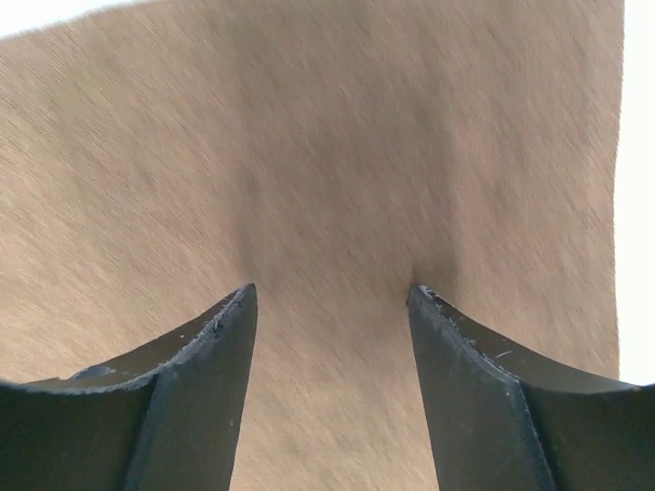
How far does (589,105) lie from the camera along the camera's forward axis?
5.41 inches

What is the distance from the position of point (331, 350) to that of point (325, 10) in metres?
0.13

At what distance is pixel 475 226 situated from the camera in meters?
0.15

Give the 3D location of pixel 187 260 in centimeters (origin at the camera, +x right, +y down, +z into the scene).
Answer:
(-5.9, 0.6, 17.5)

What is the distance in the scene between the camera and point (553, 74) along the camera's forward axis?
13.7cm

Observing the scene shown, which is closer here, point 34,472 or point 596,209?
point 34,472

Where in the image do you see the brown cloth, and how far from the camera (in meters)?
[309, 146], 0.156 meters

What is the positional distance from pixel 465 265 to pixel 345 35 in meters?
0.09

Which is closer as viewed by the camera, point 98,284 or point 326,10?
point 326,10

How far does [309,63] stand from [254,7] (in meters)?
0.03

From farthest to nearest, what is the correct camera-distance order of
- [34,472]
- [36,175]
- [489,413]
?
[36,175]
[489,413]
[34,472]

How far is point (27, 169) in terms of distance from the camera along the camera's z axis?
0.563 feet

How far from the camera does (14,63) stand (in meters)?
0.16

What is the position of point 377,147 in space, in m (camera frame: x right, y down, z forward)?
(0.018, -0.036, 0.152)

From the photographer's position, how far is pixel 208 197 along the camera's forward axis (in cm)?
16.7

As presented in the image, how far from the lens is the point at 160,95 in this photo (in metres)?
0.16

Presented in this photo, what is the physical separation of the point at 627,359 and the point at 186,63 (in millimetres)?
201

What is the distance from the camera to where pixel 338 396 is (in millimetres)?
180
